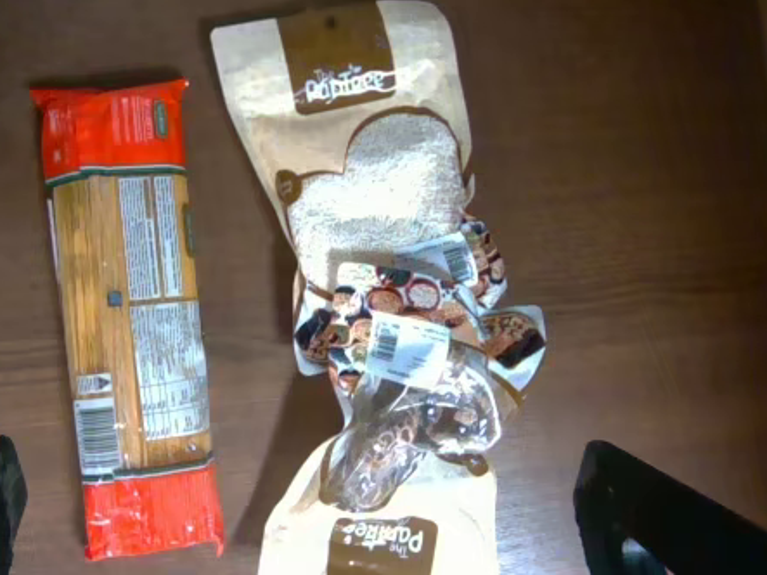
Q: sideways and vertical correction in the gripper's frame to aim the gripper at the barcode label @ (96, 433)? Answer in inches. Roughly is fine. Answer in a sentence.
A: The in-plane displacement from the gripper axis to the barcode label @ (96, 433) amounts to 5 inches to the left and 6 inches down.
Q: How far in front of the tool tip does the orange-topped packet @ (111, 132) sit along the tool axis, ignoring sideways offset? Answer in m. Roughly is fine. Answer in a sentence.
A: Moving straight along its axis, the tool tip reaches the level of the orange-topped packet @ (111, 132) after 0.27 meters.
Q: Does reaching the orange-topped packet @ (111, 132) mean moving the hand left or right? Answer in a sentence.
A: Horizontally, the orange-topped packet @ (111, 132) is offset from the gripper to the left.
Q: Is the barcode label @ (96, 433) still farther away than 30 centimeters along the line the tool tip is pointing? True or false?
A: false
